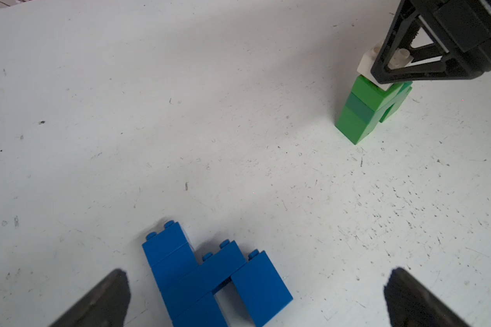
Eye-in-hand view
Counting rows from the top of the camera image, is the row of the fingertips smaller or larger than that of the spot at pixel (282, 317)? smaller
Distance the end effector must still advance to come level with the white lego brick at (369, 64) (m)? 0.170 m
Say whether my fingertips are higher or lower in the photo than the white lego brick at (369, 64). lower
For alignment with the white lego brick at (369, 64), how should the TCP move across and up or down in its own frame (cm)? right: 10.1 cm and up: 3.2 cm
